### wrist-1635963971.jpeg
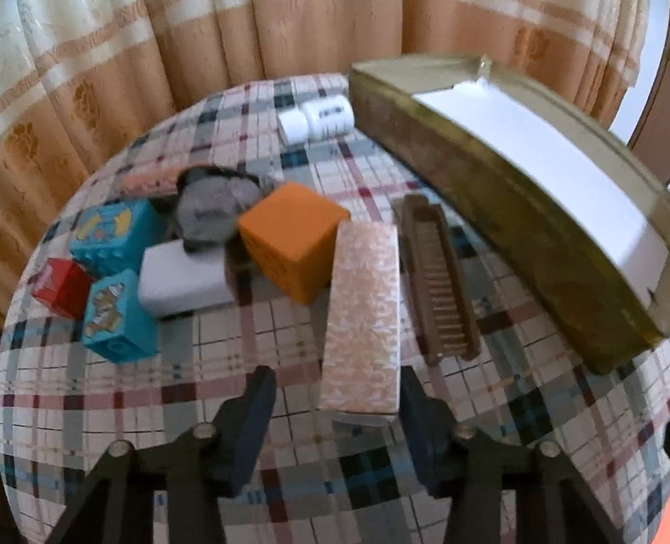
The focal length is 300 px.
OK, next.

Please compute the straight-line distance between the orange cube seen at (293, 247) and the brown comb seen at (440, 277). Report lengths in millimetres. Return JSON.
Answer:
{"result_mm": 73}
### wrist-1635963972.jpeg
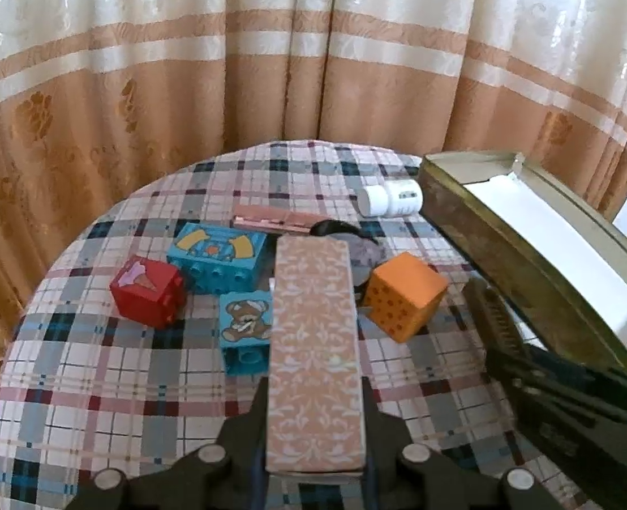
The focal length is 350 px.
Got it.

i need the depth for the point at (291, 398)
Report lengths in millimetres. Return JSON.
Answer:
{"result_mm": 83}
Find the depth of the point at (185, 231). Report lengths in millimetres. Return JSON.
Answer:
{"result_mm": 240}
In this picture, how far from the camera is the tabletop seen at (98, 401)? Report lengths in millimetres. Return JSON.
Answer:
{"result_mm": 158}
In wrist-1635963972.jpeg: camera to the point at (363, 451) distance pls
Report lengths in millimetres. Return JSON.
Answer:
{"result_mm": 75}
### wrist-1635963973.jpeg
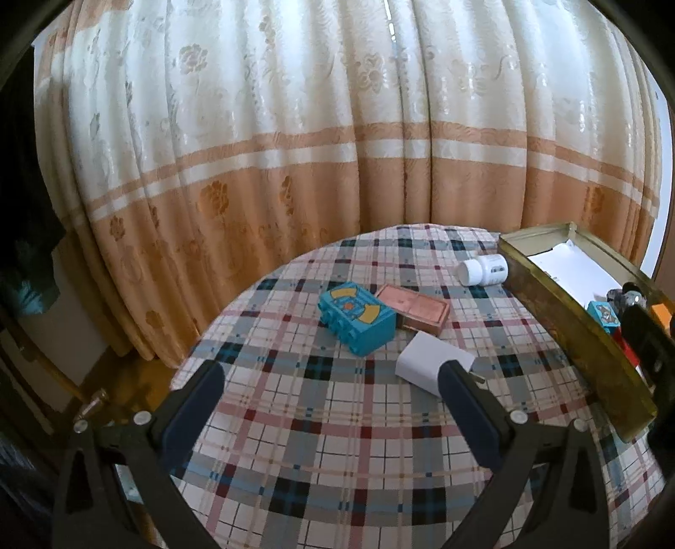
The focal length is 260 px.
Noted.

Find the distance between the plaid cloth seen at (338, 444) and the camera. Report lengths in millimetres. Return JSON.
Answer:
{"result_mm": 147}
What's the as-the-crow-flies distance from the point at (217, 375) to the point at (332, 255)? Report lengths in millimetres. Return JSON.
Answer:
{"result_mm": 265}
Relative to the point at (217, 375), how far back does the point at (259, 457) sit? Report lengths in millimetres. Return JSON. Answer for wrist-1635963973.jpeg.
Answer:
{"result_mm": 42}
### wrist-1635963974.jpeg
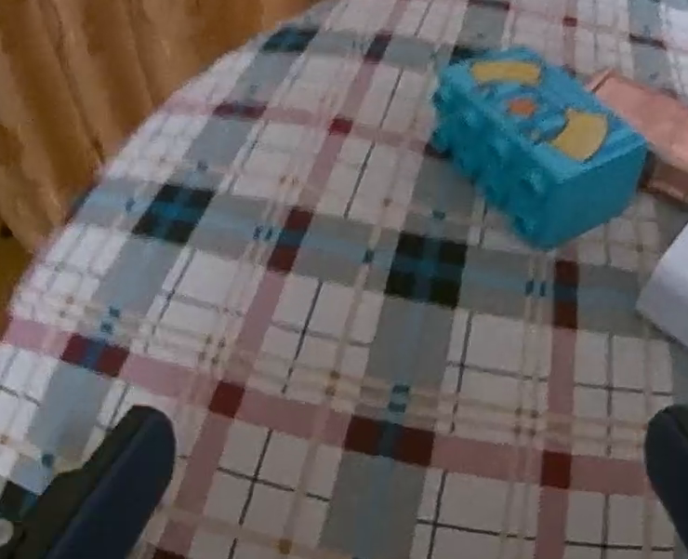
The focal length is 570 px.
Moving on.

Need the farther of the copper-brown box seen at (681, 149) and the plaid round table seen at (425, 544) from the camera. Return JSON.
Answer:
{"result": "copper-brown box"}
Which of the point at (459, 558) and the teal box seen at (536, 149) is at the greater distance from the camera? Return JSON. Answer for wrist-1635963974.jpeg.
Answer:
{"result": "teal box seen at (536, 149)"}
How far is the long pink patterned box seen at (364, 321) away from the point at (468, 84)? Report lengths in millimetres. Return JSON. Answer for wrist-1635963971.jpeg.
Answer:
{"result_mm": 315}
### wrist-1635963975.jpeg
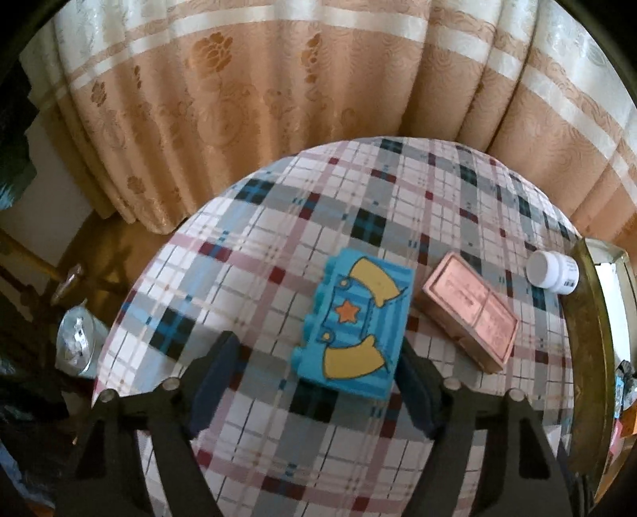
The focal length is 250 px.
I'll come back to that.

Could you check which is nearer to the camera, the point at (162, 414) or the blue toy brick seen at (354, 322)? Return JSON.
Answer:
{"result": "point at (162, 414)"}
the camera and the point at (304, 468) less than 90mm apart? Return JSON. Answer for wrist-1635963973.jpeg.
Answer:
{"result": false}
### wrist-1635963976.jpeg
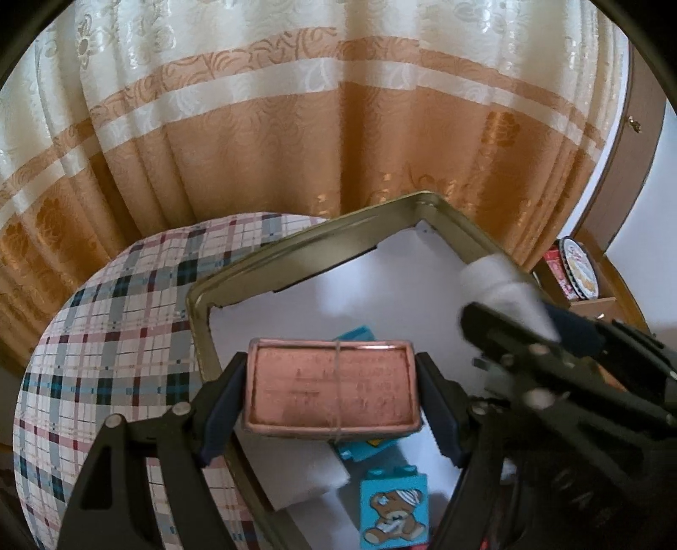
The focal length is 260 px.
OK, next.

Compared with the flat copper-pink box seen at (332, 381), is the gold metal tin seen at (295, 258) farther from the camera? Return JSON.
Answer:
{"result": true}
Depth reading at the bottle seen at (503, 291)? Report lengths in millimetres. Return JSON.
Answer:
{"result_mm": 96}
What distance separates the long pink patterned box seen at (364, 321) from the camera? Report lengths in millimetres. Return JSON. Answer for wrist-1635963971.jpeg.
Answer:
{"result_mm": 100}
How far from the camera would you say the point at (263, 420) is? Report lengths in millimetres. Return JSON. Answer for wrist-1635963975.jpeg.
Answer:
{"result_mm": 100}
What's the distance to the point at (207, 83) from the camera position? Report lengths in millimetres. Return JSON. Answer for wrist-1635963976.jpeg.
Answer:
{"result_mm": 169}
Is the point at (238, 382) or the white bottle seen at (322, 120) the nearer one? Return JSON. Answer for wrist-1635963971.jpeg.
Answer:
{"result": "point at (238, 382)"}
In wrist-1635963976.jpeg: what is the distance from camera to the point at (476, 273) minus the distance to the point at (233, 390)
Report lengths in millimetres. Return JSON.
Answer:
{"result_mm": 21}
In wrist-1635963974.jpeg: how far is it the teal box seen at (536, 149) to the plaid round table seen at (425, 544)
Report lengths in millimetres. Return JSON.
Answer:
{"result_mm": 107}
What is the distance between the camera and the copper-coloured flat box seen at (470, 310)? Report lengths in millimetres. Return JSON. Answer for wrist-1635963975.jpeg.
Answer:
{"result_mm": 115}
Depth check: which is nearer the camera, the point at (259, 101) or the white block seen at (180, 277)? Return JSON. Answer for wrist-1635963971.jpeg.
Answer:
{"result": "white block seen at (180, 277)"}
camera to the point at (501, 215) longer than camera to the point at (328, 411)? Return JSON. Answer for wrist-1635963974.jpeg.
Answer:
{"result": true}
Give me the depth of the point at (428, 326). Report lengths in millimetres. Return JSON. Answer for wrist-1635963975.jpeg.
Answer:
{"result_mm": 128}
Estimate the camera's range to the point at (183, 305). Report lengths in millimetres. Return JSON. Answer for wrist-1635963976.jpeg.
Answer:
{"result_mm": 195}
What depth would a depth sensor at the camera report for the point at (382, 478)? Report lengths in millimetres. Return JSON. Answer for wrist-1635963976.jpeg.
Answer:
{"result_mm": 93}
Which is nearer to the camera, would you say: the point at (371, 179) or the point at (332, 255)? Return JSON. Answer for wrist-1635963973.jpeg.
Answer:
{"result": "point at (332, 255)"}
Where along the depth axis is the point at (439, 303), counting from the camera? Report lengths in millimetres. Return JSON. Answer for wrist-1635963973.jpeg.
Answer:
{"result_mm": 231}
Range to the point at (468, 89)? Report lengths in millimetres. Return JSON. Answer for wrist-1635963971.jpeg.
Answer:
{"result_mm": 260}
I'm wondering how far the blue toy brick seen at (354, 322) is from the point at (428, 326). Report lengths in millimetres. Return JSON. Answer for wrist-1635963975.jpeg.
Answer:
{"result_mm": 62}
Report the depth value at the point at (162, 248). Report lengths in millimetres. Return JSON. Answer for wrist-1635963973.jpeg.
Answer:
{"result_mm": 571}
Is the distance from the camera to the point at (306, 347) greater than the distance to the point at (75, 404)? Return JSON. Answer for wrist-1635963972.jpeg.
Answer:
{"result": false}
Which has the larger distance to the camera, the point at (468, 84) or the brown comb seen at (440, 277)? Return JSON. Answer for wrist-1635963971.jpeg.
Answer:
{"result": "point at (468, 84)"}
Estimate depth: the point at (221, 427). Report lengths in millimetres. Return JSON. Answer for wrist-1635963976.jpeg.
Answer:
{"result_mm": 74}
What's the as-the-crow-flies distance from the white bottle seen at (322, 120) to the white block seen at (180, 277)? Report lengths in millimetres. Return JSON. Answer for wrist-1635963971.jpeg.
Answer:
{"result_mm": 153}
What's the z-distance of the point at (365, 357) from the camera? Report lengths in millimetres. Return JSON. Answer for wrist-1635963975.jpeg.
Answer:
{"result_mm": 89}
